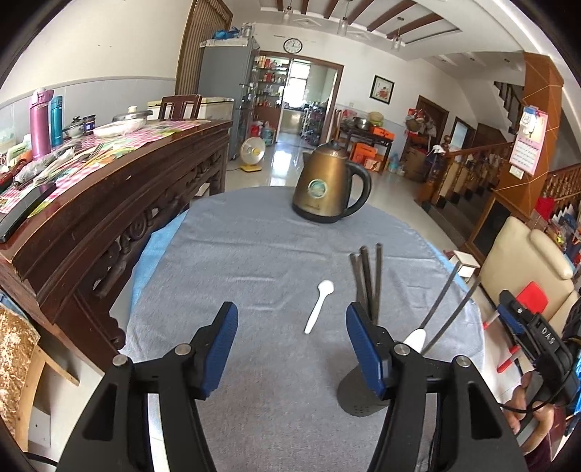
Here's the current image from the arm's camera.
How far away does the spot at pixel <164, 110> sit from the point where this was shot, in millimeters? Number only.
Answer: 1143
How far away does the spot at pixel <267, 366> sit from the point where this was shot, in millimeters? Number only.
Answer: 286
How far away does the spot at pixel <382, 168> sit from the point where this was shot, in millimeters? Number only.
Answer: 4070
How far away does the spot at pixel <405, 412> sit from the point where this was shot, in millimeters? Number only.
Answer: 45
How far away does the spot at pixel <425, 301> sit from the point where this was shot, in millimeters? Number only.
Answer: 449
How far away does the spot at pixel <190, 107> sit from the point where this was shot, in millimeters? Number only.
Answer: 1089
